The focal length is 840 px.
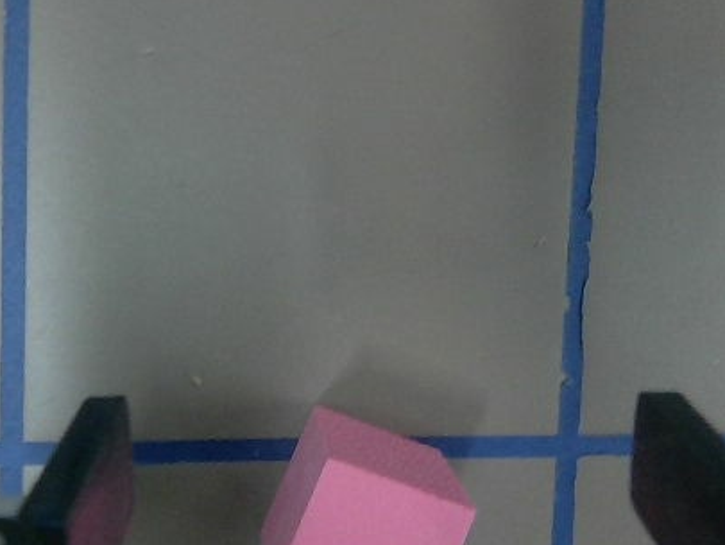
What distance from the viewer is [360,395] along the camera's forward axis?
361 millimetres

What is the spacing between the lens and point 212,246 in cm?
34.4

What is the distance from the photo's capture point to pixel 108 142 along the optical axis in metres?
0.332

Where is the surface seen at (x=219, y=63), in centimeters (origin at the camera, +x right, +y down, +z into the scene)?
(-5.8, -8.5, 33.4)

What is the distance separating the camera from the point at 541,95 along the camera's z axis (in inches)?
13.98

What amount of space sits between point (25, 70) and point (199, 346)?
13.2 centimetres

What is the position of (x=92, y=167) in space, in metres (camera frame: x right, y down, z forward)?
(-0.110, -0.042, 0.333)

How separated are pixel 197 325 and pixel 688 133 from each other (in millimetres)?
226

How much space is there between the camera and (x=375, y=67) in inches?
13.52

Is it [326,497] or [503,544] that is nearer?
[326,497]

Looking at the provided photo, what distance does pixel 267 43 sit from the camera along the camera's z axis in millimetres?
336

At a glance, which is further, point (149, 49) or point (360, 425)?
point (360, 425)

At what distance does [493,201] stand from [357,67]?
8.1 centimetres

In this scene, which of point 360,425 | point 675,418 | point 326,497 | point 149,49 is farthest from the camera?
point 360,425

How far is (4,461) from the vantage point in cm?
34.4

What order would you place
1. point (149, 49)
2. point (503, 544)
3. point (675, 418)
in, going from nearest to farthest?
point (675, 418) < point (149, 49) < point (503, 544)

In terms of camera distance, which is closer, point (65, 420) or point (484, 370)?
point (65, 420)

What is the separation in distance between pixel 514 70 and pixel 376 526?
19.1 centimetres

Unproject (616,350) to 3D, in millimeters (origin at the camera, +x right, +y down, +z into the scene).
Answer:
(111, 34, 375)

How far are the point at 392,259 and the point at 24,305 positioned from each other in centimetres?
15.3

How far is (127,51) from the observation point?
32.8 centimetres

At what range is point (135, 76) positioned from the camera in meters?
0.330

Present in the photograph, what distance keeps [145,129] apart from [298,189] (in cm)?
6.7
